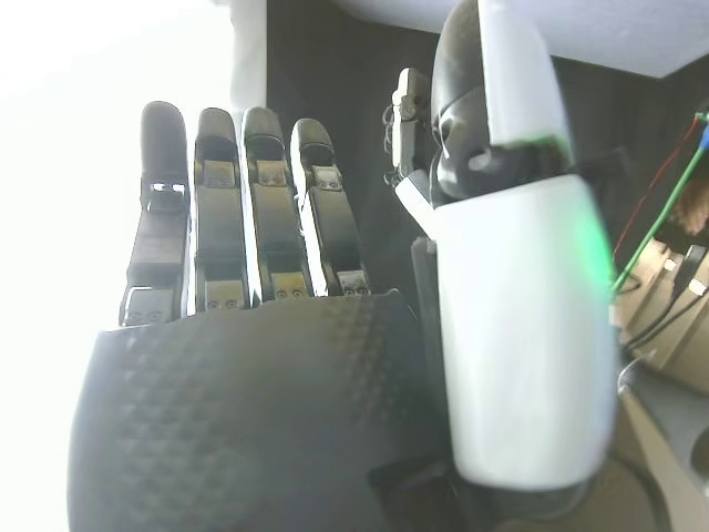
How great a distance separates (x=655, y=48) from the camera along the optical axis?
438 millimetres

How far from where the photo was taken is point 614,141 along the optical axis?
82.9 centimetres

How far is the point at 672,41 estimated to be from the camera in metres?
0.404
